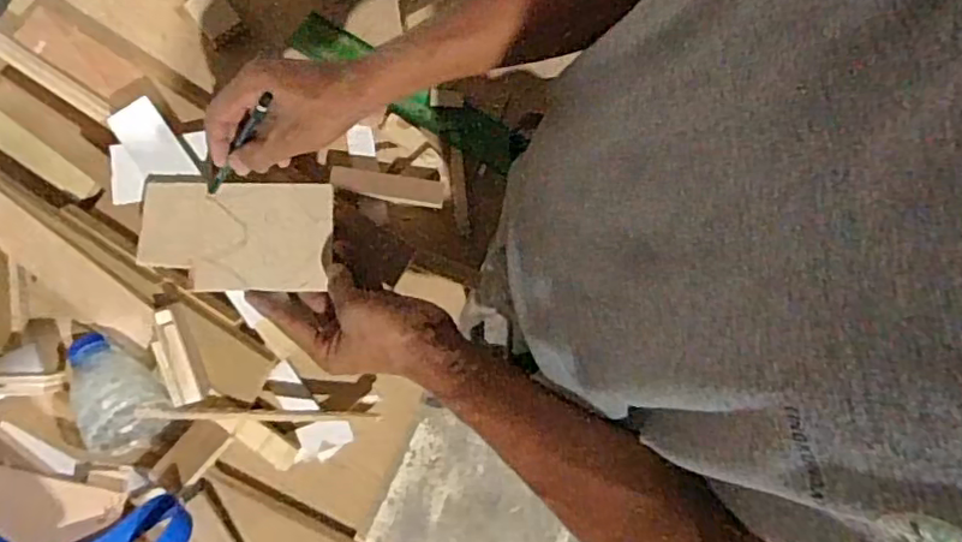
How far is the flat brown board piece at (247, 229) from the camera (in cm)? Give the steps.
Endpoints: (139, 232), (331, 238)
True span ≈ 15.9 cm
Apparent span = √((331 − 139)² + (238 − 232)²) = 192 px
Focal length ≈ 680 px
Depth = focal length × true span ÷ apparent span = 680 × 15.9 ÷ 192 = 56.3 cm
